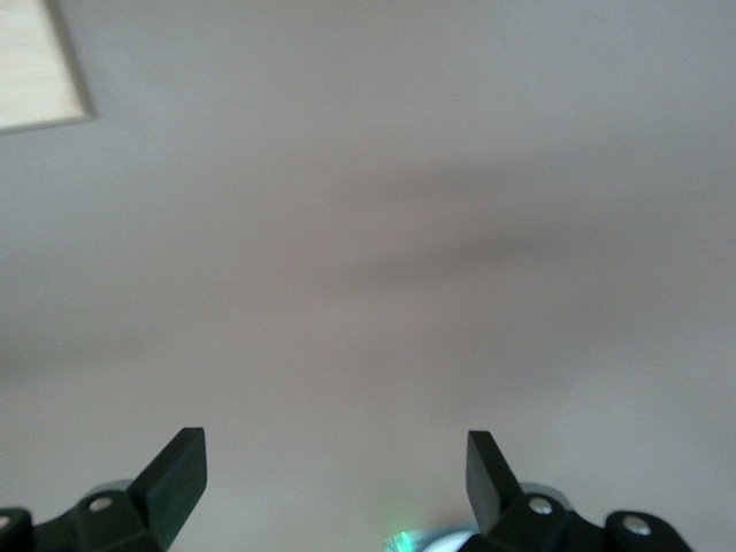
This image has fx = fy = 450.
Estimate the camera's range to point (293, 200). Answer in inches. Approx. 18.7 inches.
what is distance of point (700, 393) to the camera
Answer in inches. Approx. 25.7 inches.
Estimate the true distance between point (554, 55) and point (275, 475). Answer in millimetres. Approx. 604 millimetres.
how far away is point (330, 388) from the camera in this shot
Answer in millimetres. Approx. 557 millimetres.
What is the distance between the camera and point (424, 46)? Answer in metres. Approx. 0.442 metres.
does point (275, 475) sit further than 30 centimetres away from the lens Yes.
